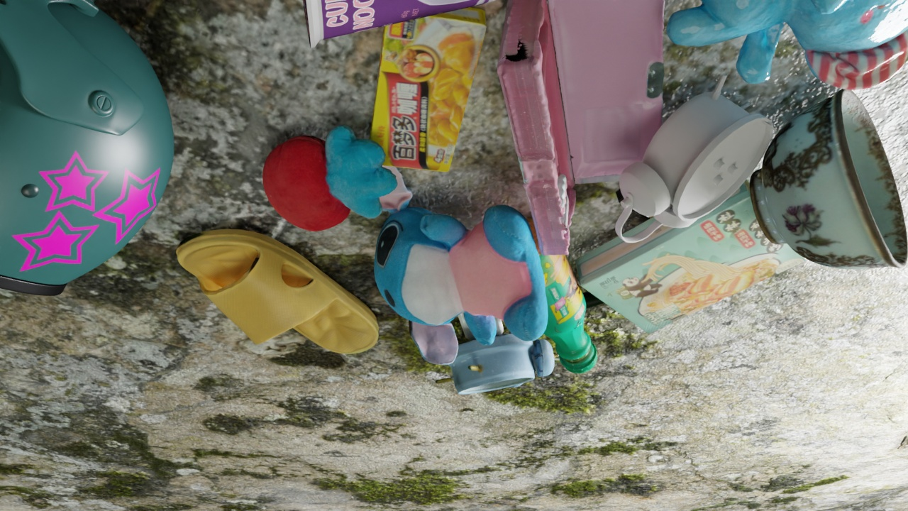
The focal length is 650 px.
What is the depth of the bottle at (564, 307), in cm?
72.5
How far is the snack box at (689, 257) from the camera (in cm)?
70.0
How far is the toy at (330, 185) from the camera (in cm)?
57.7
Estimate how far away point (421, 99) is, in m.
0.526
